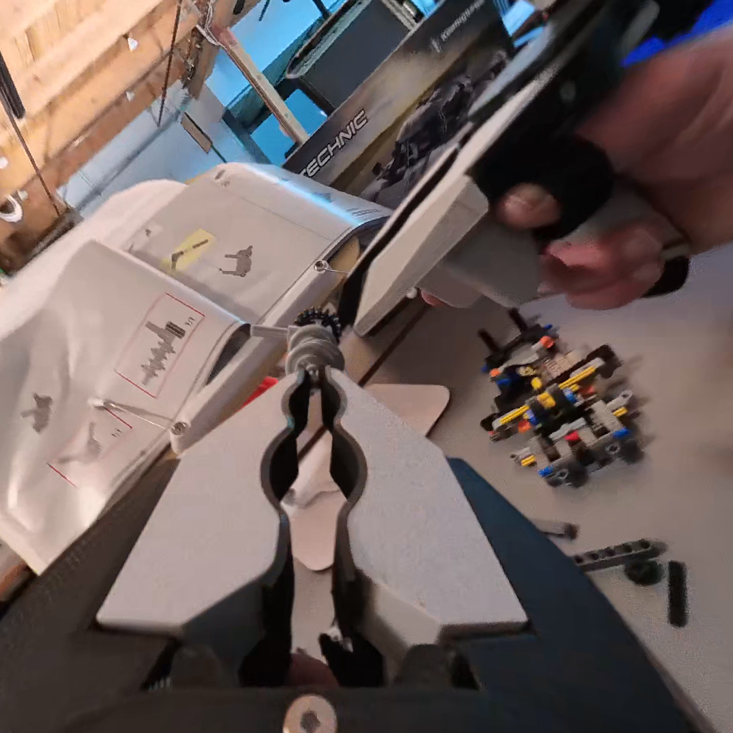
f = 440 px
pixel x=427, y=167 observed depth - 66cm
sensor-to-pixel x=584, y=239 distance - 21cm
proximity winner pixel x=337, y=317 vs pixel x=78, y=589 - Pixel x=78, y=589
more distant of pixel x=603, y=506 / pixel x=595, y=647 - Pixel x=603, y=506
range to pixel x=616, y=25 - 17cm
